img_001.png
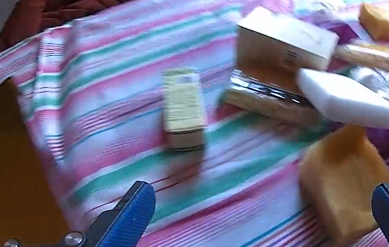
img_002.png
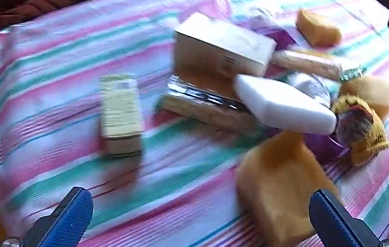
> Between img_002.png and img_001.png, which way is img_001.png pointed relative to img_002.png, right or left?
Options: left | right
left
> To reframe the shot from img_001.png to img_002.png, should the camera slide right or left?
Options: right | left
right
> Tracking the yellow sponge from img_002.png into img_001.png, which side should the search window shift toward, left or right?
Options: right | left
right
